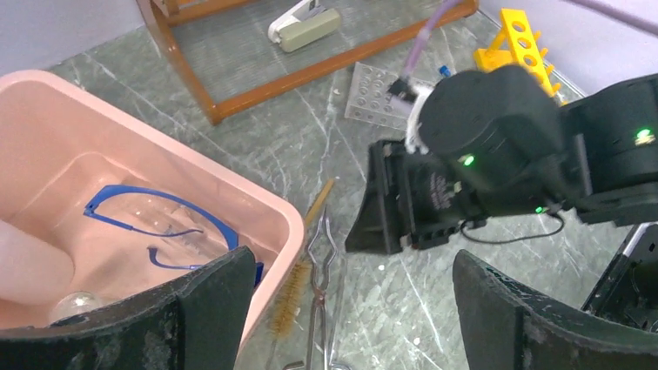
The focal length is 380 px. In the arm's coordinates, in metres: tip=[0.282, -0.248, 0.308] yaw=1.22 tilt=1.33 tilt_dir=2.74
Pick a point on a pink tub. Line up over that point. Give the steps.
Pink tub: at (77, 147)
Spot straight below the gripper: (312, 339)
Offset right in the picture ≈ -0.261 m
Offset up in the picture ≈ 0.175 m
Picture right, in the arm's axes = (cos(yaw), sin(yaw)) = (cos(1.22), sin(1.22)) = (0.344, 0.939)
Picture up, in the arm's axes = (-sin(yaw), cos(yaw)) = (-0.939, 0.344)
Move = offset right × picture right + offset up × picture up = -0.261 × (0.344, 0.939) + 0.175 × (-0.939, 0.344) = (-0.254, -0.185) m
Goal = tip + move = (0.282, -0.248) + (-0.254, -0.185) = (0.028, -0.433) m
Length of the move = √((-0.254)² + (-0.185)²) = 0.314 m
Lined up before the move (within 0.02 m)? 0.314 ≥ 0.02, so no
